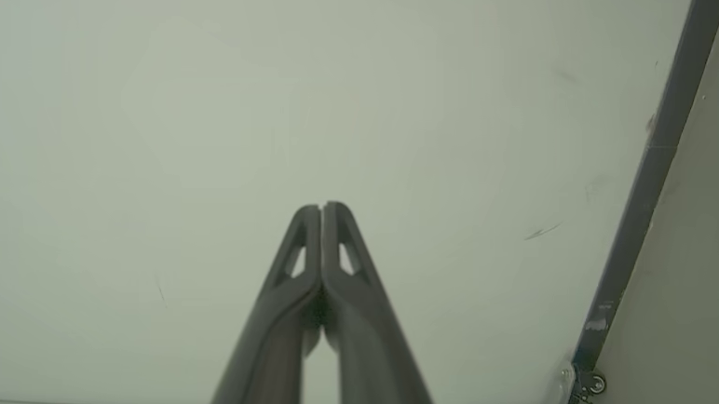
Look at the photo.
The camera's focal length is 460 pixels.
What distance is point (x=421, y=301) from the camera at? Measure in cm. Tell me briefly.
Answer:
It's roughly 90.9 centimetres from the lens.
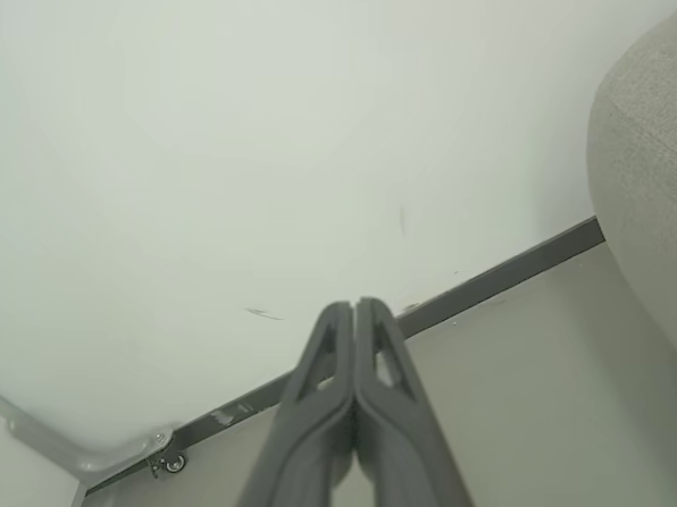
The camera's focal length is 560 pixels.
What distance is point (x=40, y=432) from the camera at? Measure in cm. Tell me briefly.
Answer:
It's roughly 99.9 centimetres from the lens.
